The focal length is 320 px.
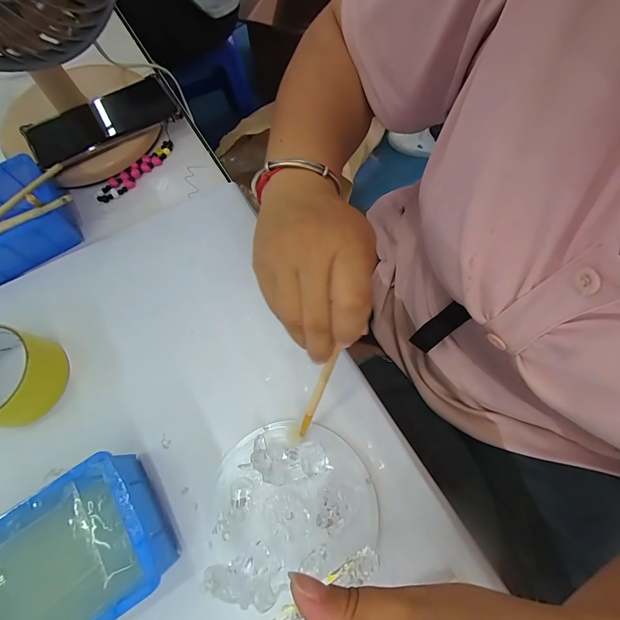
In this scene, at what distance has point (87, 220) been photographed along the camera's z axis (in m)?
0.365

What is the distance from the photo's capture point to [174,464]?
273mm

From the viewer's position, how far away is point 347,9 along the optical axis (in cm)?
25.6

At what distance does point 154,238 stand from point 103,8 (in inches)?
7.74

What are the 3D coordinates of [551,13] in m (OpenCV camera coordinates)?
(0.114, -0.139, 0.152)

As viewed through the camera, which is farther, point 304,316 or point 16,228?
point 16,228

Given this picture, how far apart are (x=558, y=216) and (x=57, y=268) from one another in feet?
1.417

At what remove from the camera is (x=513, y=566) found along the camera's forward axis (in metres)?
0.301

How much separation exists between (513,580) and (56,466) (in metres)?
0.416

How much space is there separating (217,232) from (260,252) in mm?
191

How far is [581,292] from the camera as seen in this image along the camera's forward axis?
172 mm

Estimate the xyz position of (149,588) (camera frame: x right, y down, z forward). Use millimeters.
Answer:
(-99, 171, 198)

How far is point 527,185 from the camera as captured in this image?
0.185 meters

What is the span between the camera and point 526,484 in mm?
348

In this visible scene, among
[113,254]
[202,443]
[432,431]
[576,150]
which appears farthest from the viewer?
[432,431]

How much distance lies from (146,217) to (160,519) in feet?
0.962

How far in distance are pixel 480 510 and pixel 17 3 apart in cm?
60.5

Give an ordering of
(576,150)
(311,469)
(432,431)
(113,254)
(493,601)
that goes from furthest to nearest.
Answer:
(432,431)
(113,254)
(311,469)
(576,150)
(493,601)

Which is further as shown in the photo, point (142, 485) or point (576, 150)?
point (142, 485)

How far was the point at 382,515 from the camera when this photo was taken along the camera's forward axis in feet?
0.817

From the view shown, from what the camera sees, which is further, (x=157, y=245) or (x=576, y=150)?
(x=157, y=245)

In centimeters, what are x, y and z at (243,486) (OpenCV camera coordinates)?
(-5.2, 13.9, 25.3)

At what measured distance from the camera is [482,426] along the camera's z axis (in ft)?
1.231
